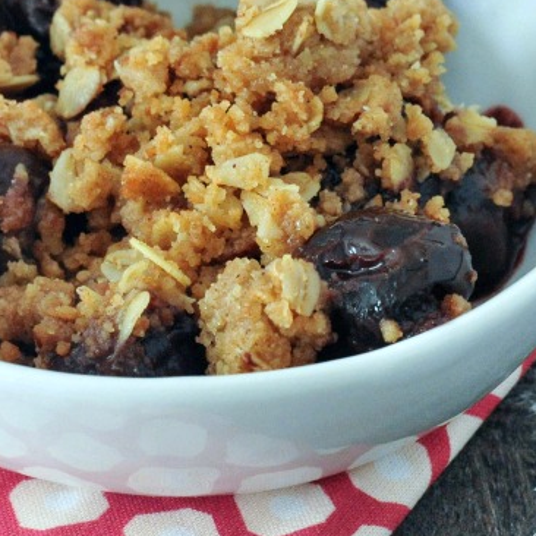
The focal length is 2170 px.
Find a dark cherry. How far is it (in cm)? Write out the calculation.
Pixel: (387, 273)
Endpoints: (327, 284), (469, 258)
Span in pixels = sqrt((469 - 327)^2 + (284 - 258)^2) = 144 px
True span ≈ 2.0 cm
Distance = focal length * true span / span in pixels = 2170 * 2.0 / 144 = 30.1 cm
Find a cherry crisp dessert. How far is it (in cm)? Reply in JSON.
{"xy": [201, 147], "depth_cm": 32.8}
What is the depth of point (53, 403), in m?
0.293
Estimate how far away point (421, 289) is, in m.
0.304
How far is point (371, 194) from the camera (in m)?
0.327
